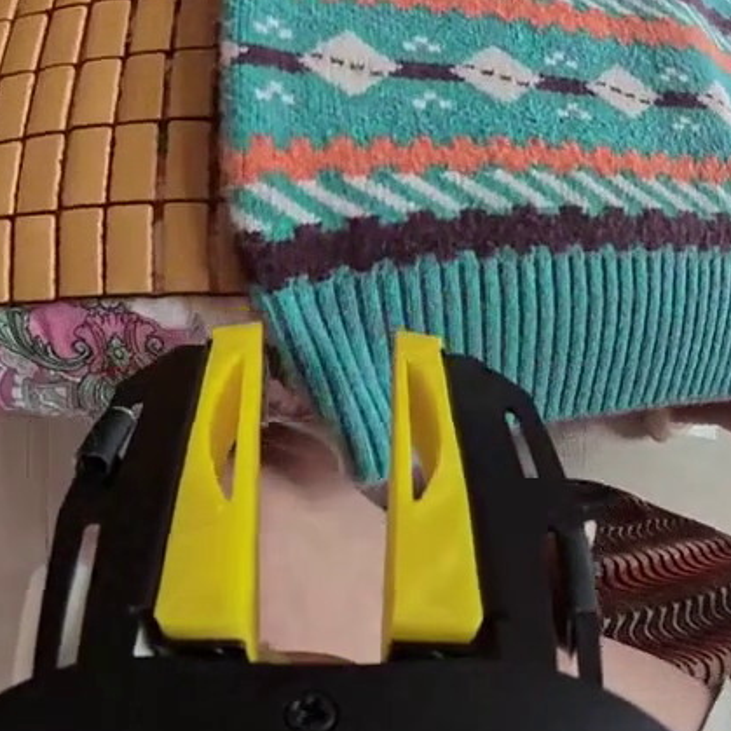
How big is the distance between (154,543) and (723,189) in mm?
310

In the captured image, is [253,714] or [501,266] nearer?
[253,714]

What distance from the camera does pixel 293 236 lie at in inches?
7.55

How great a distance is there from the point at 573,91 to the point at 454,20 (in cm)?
7.2

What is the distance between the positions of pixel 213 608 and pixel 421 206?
18.3 cm

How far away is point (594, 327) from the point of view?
0.229 metres

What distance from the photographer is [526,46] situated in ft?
0.720

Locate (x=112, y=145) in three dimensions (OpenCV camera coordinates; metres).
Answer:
(-0.119, -0.103, 0.198)

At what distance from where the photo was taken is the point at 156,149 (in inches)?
7.86

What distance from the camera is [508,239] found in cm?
21.4

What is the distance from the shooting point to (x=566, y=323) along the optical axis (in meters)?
0.225

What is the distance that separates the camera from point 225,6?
0.182 m

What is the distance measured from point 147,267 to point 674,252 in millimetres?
260

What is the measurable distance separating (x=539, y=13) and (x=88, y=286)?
0.275 meters

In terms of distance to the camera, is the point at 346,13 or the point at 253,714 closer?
the point at 253,714

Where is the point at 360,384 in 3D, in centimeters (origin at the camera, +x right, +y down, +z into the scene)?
(-0.2, 0.8, 20.7)

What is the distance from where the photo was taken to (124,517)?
72 mm

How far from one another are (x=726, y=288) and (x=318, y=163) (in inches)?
9.14

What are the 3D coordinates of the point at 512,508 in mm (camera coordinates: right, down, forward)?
(25, 24, 80)

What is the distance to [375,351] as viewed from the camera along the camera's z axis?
0.687ft
